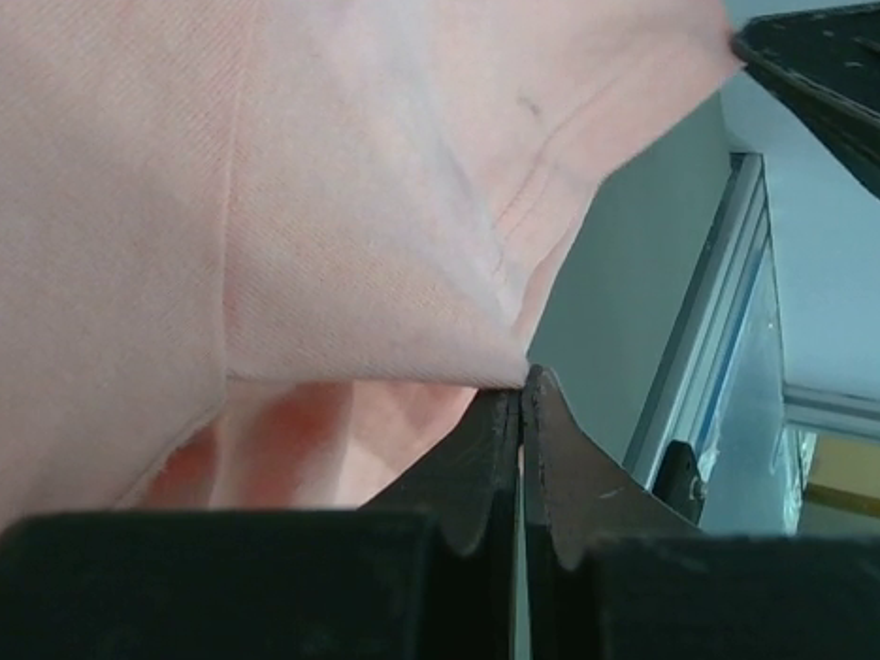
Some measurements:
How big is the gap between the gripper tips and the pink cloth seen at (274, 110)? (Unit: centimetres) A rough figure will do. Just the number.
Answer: 7
